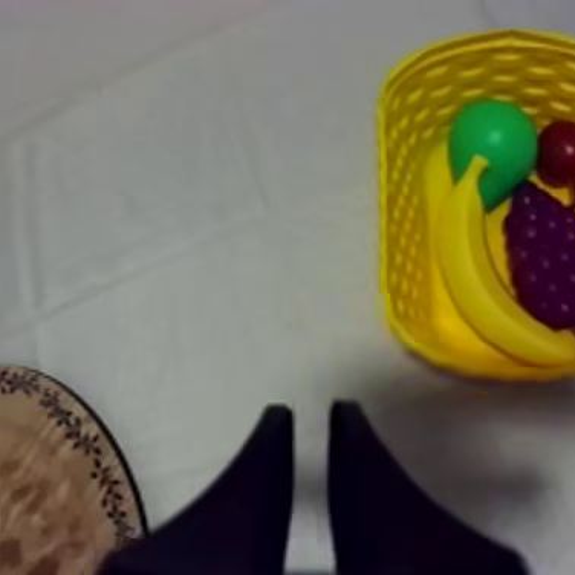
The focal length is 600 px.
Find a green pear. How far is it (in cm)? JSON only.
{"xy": [494, 142], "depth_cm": 38.7}
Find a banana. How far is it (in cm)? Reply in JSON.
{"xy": [477, 266], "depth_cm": 38.4}
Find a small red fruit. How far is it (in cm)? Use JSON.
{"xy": [566, 152], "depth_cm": 39.2}
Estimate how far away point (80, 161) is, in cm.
50.9
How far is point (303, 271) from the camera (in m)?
0.44
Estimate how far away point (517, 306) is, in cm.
37.8
